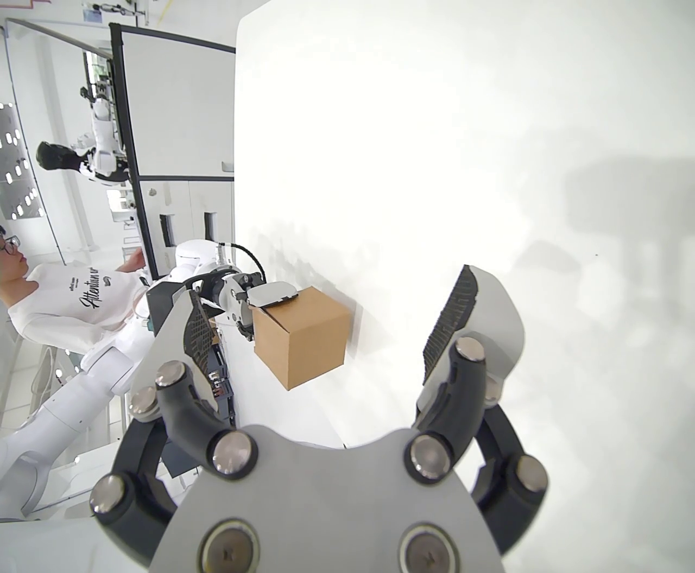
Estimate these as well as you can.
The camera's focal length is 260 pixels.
How far is the carton at <303, 336> from me, looking through this camera? Give it in m. Answer: 0.271
Next, the distance between the carton at <303, 336> and pixel <149, 428>. Give it in m. Answer: 0.201
Pixel <428, 135> closer than pixel <117, 84>? Write 1 for yes and 0 for no. Answer: 1
depth check: pixel <173, 341> vs pixel <160, 123>, which is farther Answer: pixel <160, 123>
Taking pixel <149, 428> as the closer one, how much farther is pixel <277, 271>? Give it in m. Answer: 0.427
What's the distance from my viewpoint to pixel <109, 93>? Give it in m. Answer: 1.527
